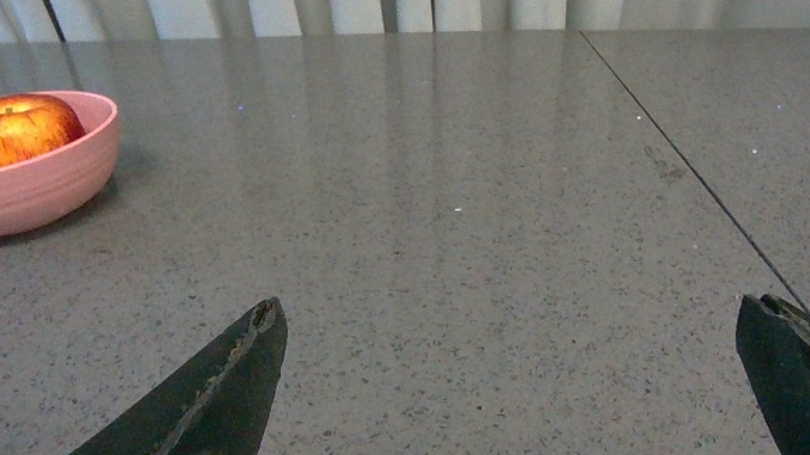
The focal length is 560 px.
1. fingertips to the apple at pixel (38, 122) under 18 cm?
no
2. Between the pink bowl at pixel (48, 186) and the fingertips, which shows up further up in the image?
the pink bowl at pixel (48, 186)
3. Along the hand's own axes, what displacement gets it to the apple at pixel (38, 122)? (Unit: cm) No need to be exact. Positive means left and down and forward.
(26, 7, 24)
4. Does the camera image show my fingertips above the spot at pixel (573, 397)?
yes
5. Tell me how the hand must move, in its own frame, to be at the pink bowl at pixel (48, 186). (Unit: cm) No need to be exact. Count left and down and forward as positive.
(24, 9, 19)
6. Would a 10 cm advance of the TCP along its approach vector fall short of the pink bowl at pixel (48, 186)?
yes
